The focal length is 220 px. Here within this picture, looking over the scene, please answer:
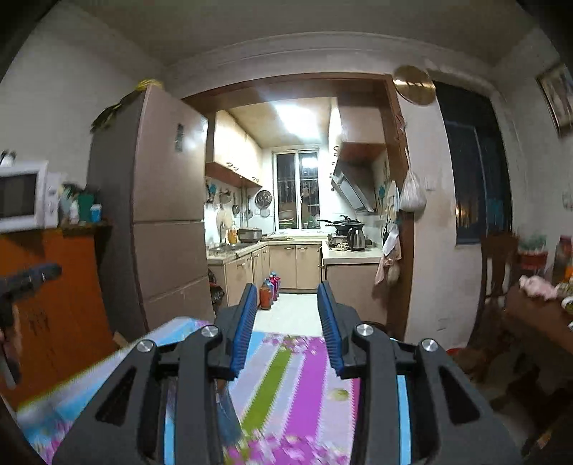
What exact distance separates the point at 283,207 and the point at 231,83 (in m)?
2.445

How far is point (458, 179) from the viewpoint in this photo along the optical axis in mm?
1203

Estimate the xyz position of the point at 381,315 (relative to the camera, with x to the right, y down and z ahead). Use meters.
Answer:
(0.758, 0.636, 1.582)

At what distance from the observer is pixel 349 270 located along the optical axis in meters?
1.581

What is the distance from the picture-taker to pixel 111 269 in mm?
843

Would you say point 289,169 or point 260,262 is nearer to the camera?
point 260,262

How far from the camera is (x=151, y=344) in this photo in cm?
6.3

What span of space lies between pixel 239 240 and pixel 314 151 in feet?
6.243

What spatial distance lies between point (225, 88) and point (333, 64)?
0.830 meters

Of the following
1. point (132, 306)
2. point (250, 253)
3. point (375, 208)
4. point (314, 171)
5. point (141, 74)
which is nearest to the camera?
point (132, 306)

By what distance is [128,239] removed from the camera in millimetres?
796

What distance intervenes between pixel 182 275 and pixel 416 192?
1439 mm

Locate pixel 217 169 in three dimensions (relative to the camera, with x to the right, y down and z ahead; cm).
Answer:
(-74.4, -71.4, 216.1)

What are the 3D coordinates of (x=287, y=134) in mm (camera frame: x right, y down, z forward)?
(-11, -1491, 2962)

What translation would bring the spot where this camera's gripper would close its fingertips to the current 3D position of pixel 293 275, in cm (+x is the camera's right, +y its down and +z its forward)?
(7.1, 52.9, 302.9)

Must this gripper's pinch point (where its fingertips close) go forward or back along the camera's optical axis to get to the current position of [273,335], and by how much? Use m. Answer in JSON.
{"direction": "forward", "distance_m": 0.510}

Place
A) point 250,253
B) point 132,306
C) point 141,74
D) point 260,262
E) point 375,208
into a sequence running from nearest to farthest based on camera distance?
point 132,306
point 141,74
point 375,208
point 250,253
point 260,262

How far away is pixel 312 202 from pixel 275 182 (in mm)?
697

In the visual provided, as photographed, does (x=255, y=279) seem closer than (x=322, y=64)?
No

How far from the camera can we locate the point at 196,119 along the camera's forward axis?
1144 mm

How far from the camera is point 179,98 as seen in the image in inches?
55.30

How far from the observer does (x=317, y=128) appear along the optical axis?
9.095 ft

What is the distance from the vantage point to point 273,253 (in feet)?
10.400

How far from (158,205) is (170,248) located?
0.750 feet

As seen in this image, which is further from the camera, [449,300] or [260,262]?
[260,262]

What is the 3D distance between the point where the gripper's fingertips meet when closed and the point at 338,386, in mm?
405

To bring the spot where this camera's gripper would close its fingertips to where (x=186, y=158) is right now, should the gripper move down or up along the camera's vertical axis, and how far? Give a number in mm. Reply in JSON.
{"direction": "up", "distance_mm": 480}
